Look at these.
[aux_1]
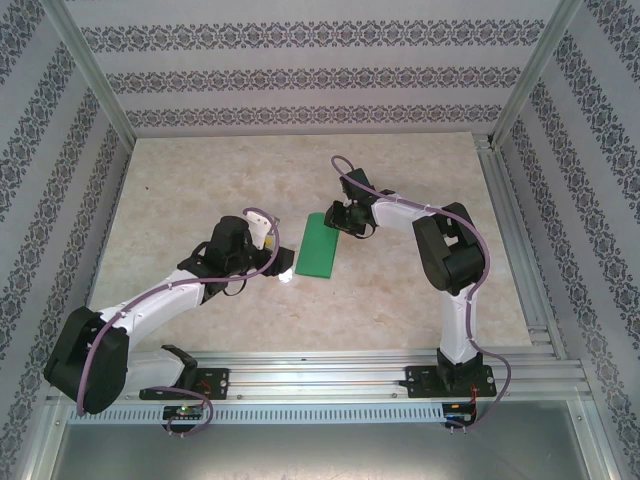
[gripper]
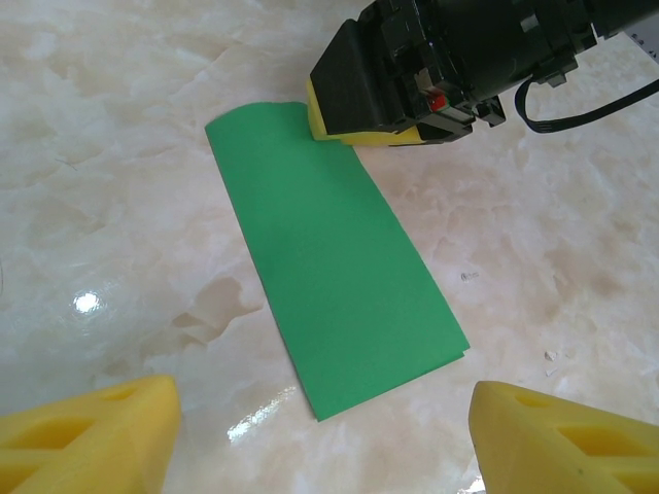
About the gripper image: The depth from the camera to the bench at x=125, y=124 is 24.2 cm.
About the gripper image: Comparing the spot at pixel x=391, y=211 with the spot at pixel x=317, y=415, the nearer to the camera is the spot at pixel x=317, y=415.
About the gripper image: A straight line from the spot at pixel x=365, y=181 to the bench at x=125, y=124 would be 15.4 cm long.
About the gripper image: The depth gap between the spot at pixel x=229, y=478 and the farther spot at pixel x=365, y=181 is 9.4 cm.
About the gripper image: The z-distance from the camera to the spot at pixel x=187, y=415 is 18.7 cm.
